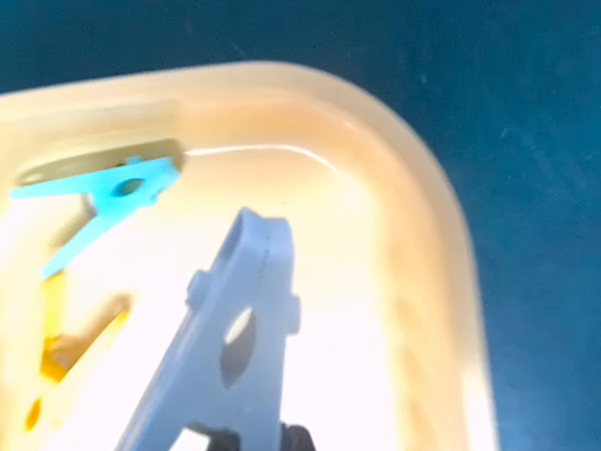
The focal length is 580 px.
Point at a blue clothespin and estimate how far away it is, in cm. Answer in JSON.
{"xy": [123, 188], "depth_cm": 20.6}
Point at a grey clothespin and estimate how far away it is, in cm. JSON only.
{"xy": [215, 385], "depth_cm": 8.5}
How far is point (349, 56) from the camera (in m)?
0.205
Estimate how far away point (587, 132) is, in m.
0.197
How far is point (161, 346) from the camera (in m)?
0.204
